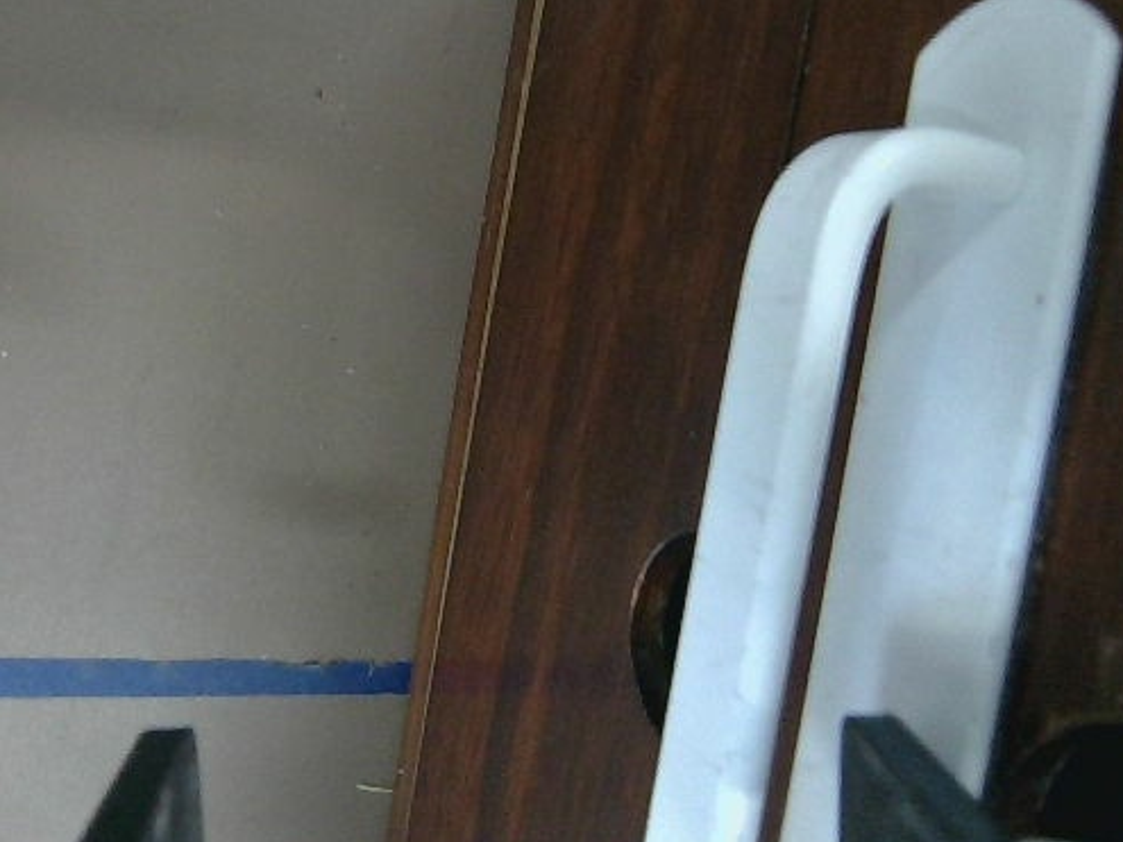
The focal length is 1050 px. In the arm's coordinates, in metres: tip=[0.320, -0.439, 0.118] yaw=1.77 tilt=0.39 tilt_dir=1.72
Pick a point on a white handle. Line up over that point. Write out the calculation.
White handle: at (985, 178)
Where the gripper would land: (512, 746)
Offset right in the image ≈ 0.045 m
Offset up in the image ≈ 0.084 m
Image right, in the arm's axes = (cos(yaw), sin(yaw)) = (cos(1.77), sin(1.77)) = (-0.198, 0.980)
Image up, in the arm's axes = (-sin(yaw), cos(yaw)) = (-0.980, -0.198)
Move = offset right · image right + offset up · image up = 0.045 · (-0.198, 0.980) + 0.084 · (-0.980, -0.198) = (-0.091, 0.027) m
Goal = tip + move = (0.320, -0.439) + (-0.091, 0.027) = (0.229, -0.412) m
Distance to move = √((-0.091)² + 0.027²) = 0.095 m
Already lined up (within 0.02 m)? 0.095 ≥ 0.02, so no
